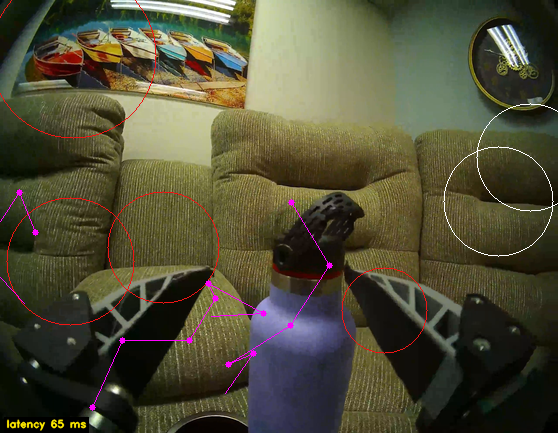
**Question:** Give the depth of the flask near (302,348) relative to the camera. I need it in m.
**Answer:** 0.110 m

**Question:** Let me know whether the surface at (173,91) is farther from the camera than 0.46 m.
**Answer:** yes

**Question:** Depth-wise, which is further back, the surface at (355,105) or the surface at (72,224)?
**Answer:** the surface at (355,105)

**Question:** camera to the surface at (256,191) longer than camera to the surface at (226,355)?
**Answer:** yes

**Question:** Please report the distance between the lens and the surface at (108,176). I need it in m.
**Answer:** 0.523 m

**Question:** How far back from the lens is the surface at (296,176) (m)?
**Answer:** 0.673 m

